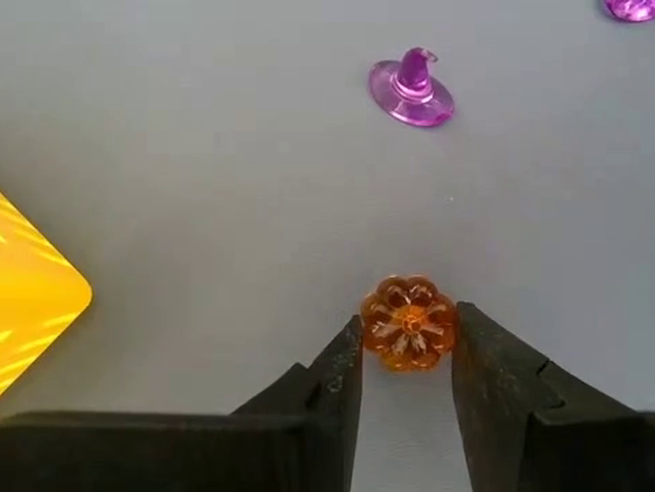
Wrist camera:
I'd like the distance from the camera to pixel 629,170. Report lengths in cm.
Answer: about 11.2 centimetres
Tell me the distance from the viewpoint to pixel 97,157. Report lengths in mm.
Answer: about 122 millimetres
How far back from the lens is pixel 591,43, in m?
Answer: about 0.117 metres
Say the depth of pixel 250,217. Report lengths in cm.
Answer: about 11.7 centimetres
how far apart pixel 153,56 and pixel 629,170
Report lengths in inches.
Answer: about 5.2 inches
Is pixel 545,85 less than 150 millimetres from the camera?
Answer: yes
